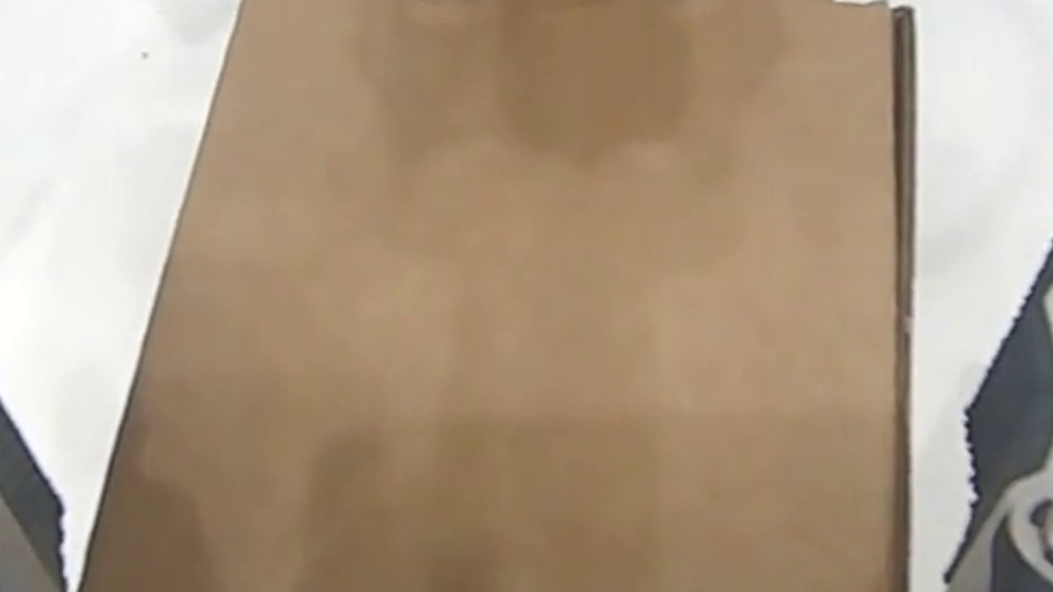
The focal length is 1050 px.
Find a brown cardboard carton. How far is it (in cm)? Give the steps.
Location: (527, 447)
Endpoints: (169, 259), (907, 383)
Apparent size = √((907 − 169)² + (383 − 259)²) = 748 px
True size ≈ 7.8 cm
Depth = focal length × true size ÷ apparent size = 1050 × 7.8 ÷ 748 = 10.9 cm
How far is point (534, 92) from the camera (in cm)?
11.8
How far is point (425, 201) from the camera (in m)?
0.114
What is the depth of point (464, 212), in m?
0.113
